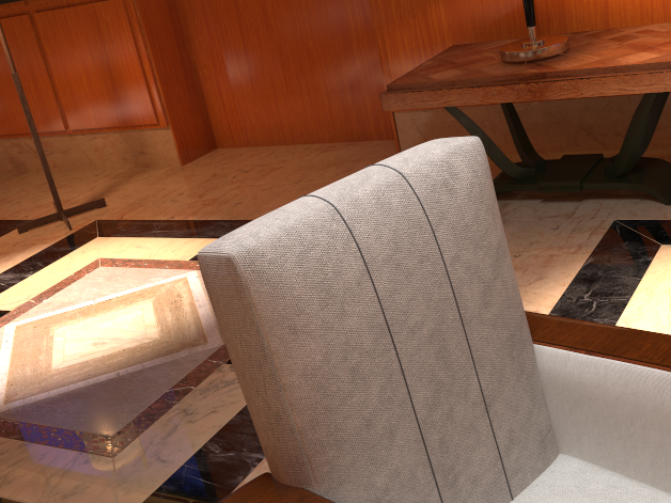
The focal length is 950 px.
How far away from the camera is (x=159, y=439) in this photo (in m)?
2.81

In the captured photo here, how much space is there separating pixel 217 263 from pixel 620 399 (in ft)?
2.35

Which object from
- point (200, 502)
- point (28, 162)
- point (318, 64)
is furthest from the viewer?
point (28, 162)

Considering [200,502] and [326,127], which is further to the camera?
[326,127]

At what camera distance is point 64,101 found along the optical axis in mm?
6066

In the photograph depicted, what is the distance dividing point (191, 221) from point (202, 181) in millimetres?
723

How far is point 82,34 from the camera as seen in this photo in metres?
5.75

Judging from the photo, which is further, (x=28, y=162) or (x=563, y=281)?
(x=28, y=162)

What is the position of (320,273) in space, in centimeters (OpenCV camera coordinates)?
(-2, 3, 138)

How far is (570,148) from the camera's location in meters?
4.54

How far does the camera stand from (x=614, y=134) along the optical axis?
4.41 meters

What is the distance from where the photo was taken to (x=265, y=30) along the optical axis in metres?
5.53

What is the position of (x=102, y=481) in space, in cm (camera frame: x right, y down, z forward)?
(-66, 65, 266)

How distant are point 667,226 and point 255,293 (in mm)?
2528

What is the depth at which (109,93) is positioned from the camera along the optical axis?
5.84 meters

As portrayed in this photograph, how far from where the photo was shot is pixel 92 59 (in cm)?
579

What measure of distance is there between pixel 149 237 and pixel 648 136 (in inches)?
92.9

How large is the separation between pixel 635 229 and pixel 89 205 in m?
3.07

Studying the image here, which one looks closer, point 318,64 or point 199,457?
point 199,457

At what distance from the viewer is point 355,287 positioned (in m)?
1.41

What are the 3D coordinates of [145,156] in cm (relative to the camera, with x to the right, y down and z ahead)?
(-119, -60, 597)

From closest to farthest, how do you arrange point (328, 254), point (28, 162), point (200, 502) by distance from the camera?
point (328, 254), point (200, 502), point (28, 162)

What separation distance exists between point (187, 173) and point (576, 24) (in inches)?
97.5
